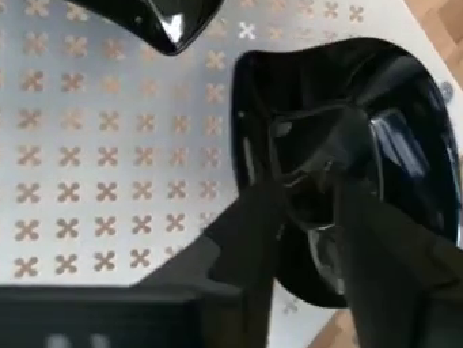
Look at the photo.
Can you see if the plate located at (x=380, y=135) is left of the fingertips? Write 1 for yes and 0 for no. 0
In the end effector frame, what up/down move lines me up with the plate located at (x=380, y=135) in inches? up by 0.2in
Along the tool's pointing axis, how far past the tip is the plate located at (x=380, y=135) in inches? ~1.2in
